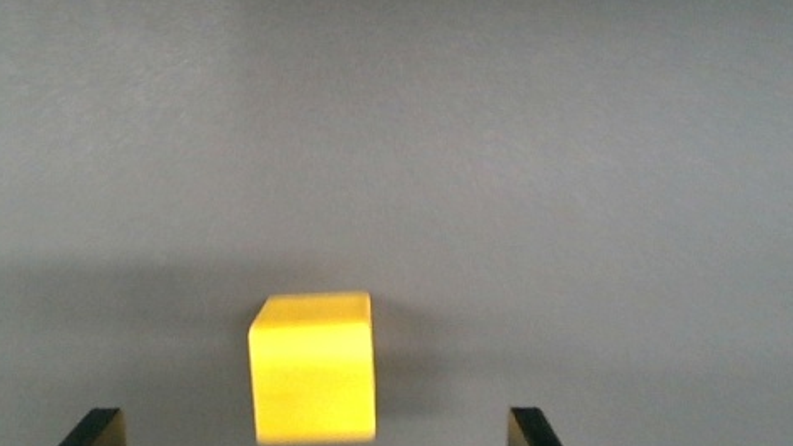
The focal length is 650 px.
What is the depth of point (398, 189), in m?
0.305
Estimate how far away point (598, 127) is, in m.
0.301
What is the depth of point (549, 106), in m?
0.300
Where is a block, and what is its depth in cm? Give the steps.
Position in the image: (312, 369)
Edge pixels: (250, 372), (375, 366)
Apparent size = sqrt((375 - 250)^2 + (372 - 366)^2) = 125 px
Physical size: about 4.9 cm
Distance = focal length * physical size / apparent size = 650 * 4.9 / 125 = 25.5 cm
